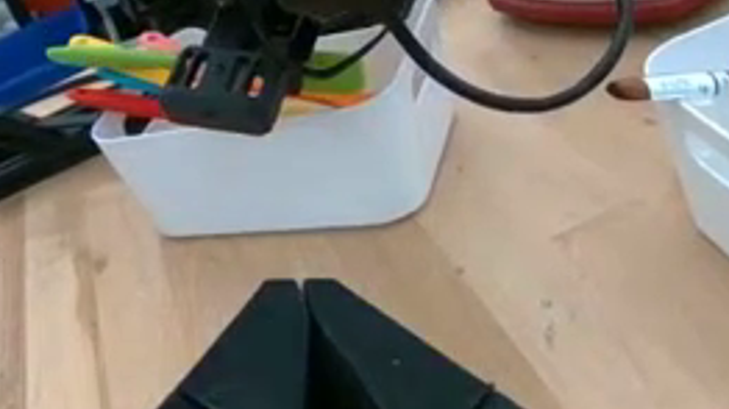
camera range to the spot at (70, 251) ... 59.0 cm
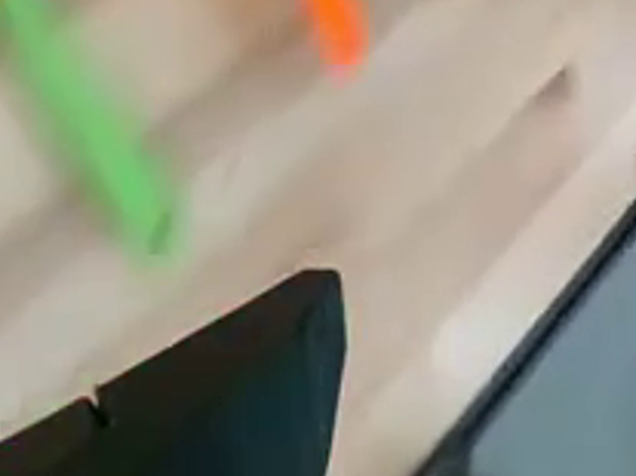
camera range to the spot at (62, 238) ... 27.5 cm
